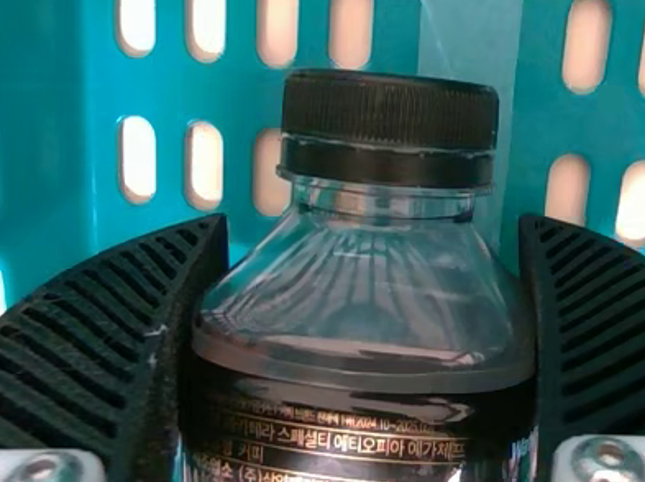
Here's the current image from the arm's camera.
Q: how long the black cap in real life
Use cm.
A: 3.7 cm
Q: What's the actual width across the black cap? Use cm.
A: 1.8 cm
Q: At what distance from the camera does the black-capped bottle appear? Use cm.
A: 8.9 cm
